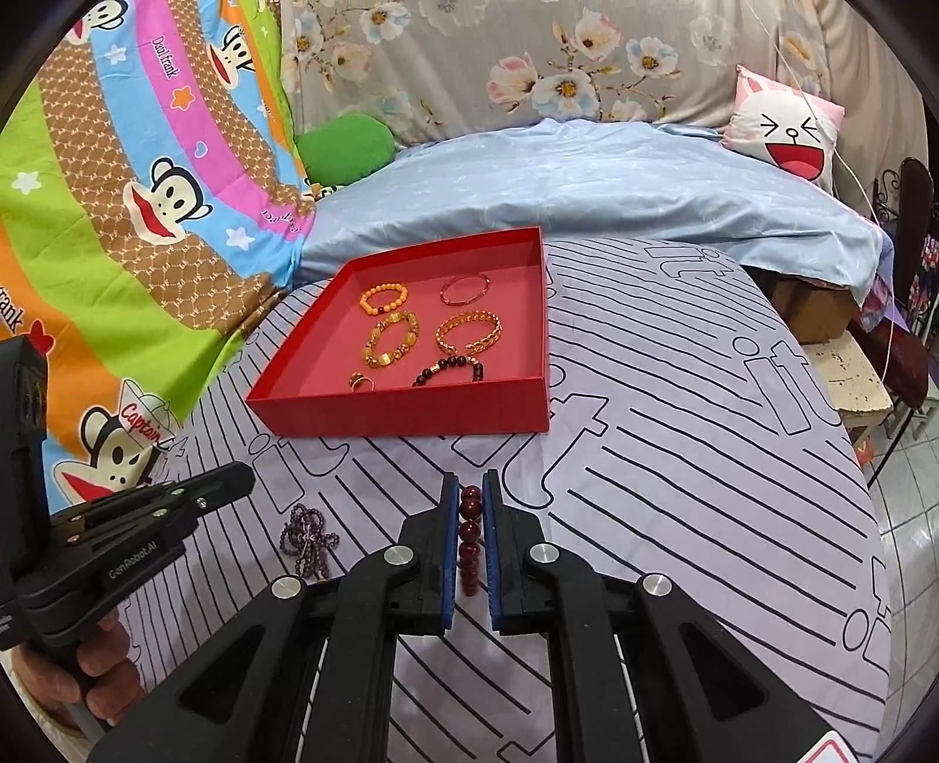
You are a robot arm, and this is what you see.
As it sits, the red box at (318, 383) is 5.1 cm tall.
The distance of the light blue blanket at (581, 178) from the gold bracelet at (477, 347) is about 43.4 cm.
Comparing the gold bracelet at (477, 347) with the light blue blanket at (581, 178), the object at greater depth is the light blue blanket.
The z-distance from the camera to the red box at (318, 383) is 33.3 cm.
